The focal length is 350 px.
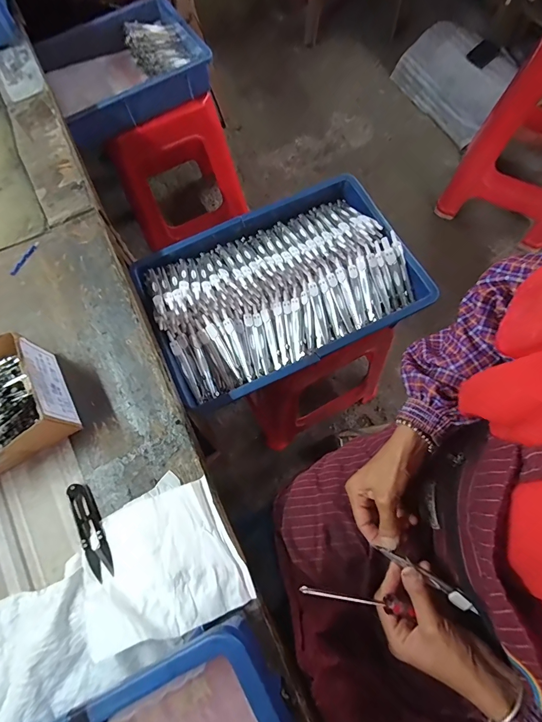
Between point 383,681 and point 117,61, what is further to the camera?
point 117,61

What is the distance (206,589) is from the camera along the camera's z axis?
34.4cm

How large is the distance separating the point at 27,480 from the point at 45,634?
15.2 cm

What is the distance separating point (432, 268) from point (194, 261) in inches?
37.15

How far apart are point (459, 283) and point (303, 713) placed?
1.189m

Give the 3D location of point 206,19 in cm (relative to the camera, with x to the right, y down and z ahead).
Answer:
(-29.5, -157.0, 162.2)

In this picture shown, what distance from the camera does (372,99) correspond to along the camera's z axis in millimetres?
1293

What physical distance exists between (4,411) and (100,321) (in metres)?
0.147

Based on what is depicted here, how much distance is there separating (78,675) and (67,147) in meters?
0.678

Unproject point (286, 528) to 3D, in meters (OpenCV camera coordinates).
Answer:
(0.019, 0.198, 0.418)

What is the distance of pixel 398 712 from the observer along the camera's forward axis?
377 mm

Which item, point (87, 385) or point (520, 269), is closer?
point (520, 269)

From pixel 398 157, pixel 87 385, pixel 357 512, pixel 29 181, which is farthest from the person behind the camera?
pixel 398 157

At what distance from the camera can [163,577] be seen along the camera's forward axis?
346 mm

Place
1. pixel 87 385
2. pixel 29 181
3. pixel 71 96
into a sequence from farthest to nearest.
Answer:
1. pixel 71 96
2. pixel 29 181
3. pixel 87 385

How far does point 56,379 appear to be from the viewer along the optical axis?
1.353 feet

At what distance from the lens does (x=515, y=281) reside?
32.5 cm

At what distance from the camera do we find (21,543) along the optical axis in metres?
0.375

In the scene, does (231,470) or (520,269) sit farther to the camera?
(231,470)

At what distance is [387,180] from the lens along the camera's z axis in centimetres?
127.4

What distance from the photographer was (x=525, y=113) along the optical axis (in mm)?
825

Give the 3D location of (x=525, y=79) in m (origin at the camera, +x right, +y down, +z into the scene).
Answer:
(0.574, -0.634, 0.795)

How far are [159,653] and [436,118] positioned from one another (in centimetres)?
156.3
